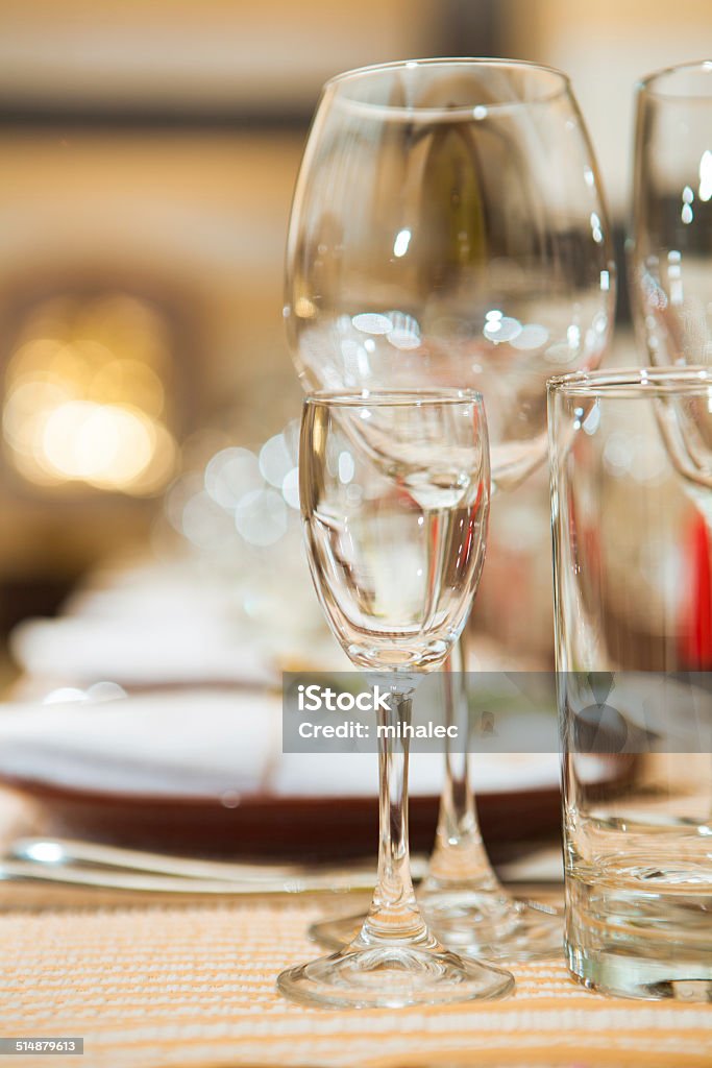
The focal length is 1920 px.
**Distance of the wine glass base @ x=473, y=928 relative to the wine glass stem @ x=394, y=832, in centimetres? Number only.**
5.3

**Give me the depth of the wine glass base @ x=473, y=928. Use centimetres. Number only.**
46.2

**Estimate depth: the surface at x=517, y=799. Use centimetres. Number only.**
52.1

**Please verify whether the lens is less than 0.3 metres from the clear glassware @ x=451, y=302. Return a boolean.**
false

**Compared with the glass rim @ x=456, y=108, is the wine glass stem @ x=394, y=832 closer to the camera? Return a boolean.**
true

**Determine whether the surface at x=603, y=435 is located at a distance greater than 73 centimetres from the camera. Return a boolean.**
false

